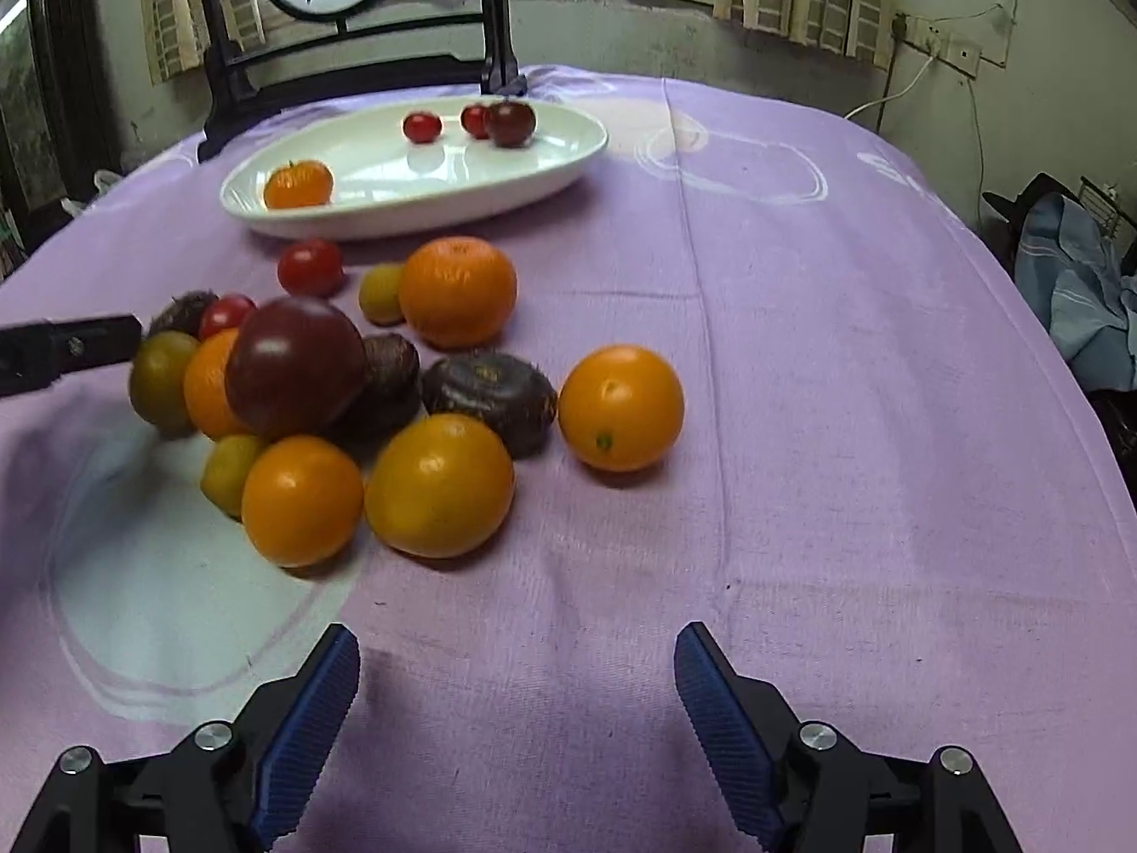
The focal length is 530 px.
the lilac cloth at [891, 508] distance from viewpoint (millimeters): 143
the small orange at [622, 404] width, estimated (millimeters): 36
the black framed screen stand at [239, 105] depth value (millimeters): 442
